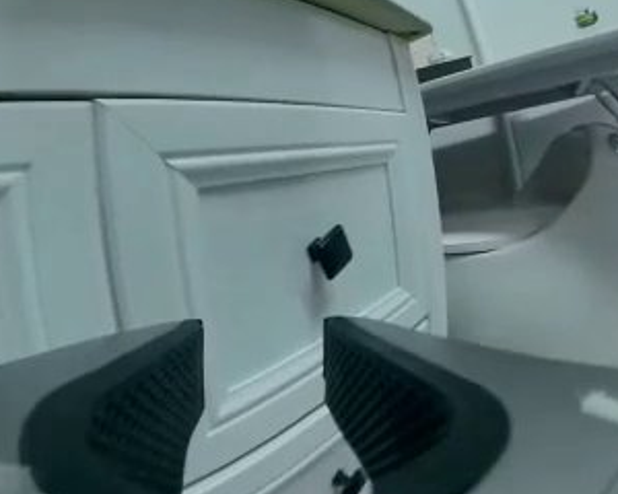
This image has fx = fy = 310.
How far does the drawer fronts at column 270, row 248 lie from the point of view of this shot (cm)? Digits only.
19.8

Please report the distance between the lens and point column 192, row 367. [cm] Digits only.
9.8

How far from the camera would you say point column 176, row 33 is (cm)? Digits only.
13.5

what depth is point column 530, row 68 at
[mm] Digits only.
454

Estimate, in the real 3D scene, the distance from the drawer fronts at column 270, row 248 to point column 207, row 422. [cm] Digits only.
11.1

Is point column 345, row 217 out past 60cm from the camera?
no

